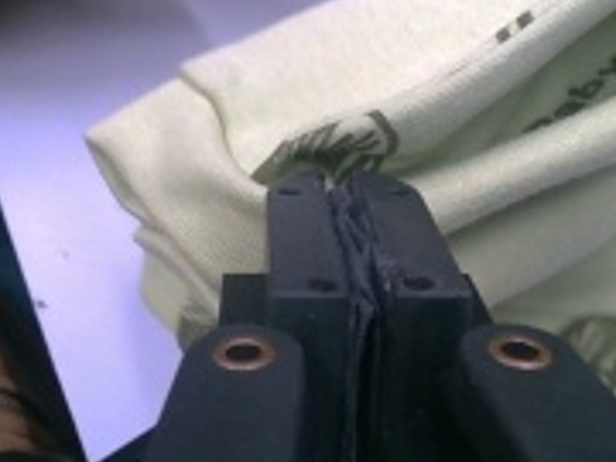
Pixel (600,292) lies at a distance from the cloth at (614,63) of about 5.8 cm.
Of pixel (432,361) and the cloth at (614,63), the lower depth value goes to pixel (432,361).
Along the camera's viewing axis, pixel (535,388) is 6.9 cm out.
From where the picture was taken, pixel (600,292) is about 18.4 cm away.
